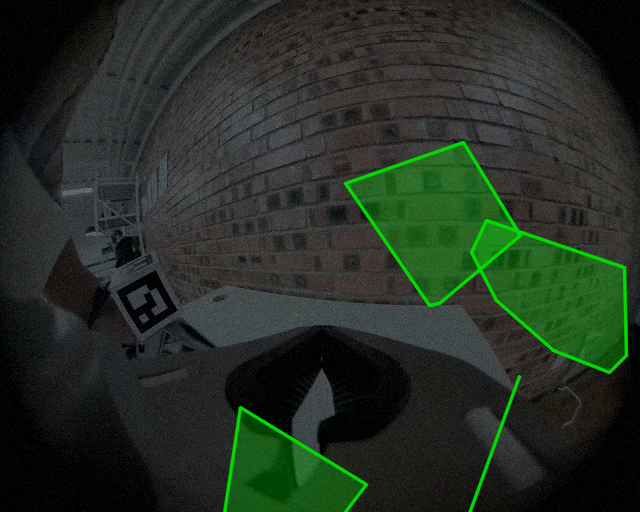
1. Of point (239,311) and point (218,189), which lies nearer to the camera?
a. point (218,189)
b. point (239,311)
b
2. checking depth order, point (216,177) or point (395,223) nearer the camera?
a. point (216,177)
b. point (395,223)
b
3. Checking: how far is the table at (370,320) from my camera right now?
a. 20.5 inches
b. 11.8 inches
b
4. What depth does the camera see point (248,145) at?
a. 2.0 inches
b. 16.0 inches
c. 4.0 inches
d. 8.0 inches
b
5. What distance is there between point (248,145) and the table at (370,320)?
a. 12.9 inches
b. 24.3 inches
b
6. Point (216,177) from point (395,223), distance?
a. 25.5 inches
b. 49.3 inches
a
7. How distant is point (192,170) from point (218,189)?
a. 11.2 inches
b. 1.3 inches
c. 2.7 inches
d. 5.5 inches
a
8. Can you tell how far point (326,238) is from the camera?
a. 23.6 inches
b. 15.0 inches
b
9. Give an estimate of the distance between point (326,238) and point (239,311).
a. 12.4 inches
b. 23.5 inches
a
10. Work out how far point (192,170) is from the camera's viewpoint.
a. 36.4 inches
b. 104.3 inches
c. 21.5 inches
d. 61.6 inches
c
